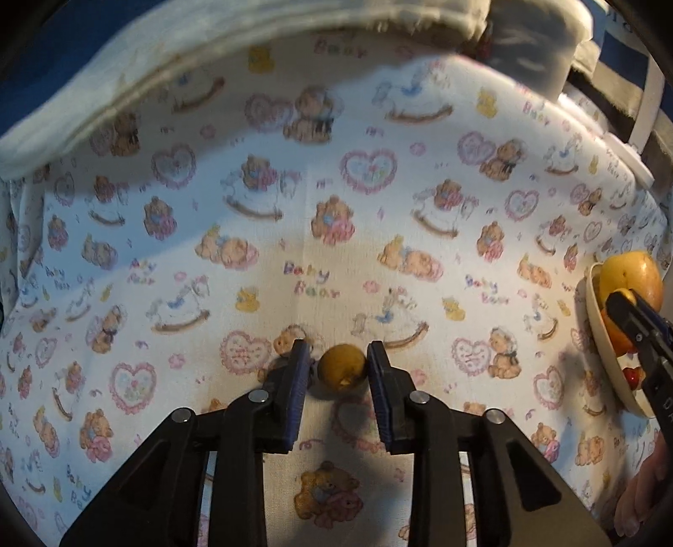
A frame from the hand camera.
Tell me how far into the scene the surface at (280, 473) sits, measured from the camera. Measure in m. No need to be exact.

0.09 meters

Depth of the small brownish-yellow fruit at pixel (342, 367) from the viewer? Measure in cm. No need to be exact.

10 centimeters

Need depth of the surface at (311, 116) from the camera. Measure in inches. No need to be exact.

5 inches

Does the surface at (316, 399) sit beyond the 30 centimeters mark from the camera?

nope

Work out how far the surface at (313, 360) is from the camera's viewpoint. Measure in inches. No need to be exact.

5 inches

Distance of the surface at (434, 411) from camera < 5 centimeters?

nope

